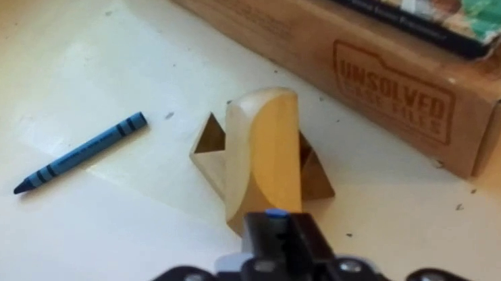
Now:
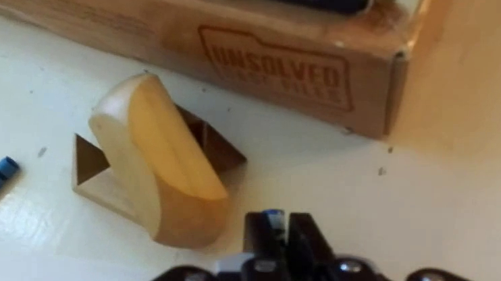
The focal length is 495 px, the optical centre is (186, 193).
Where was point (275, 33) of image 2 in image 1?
[399, 60]
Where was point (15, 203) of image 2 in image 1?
[137, 150]
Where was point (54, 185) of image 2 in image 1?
[171, 146]
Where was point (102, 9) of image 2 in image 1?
[257, 10]
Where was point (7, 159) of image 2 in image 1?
[140, 114]
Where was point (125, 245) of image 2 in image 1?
[216, 207]
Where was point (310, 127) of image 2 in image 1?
[407, 152]
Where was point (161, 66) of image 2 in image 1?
[290, 70]
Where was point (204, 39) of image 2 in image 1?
[336, 52]
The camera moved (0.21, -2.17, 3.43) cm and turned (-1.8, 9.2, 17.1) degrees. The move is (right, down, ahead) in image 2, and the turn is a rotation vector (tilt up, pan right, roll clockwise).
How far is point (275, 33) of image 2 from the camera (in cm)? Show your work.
Match in image 1: (399, 60)
Lens distortion: small
Without the rotation = (399, 60) rotated by (1.8, -9.2, -17.1) degrees = (265, 7)
Disparity in y = 7 - 33 = -26 px
Pixels from centre = 7 - 193 = -186 px
Depth = (focal length * move down - pixels from centre * move ahead) / disparity = (495 * (-2.17) - (-186) * 3.43) / (-26) = (-1074.15 - (-637.98)) / (-26) = -436.17 / (-26) = 16.8 cm
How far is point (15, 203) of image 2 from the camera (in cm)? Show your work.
Match in image 1: (137, 150)
Lens distortion: small
Without the rotation = (137, 150) rotated by (1.8, -9.2, -17.1) degrees = (42, 162)
Disparity in y = 162 - 203 = -41 px
Pixels from centre = 162 - 193 = -31 px
Depth = (focal length * move down - pixels from centre * move ahead) / disparity = (495 * (-2.17) - (-31) * 3.43) / (-41) = (-1074.15 - (-106.33)) / (-41) = -967.82 / (-41) = 23.6 cm
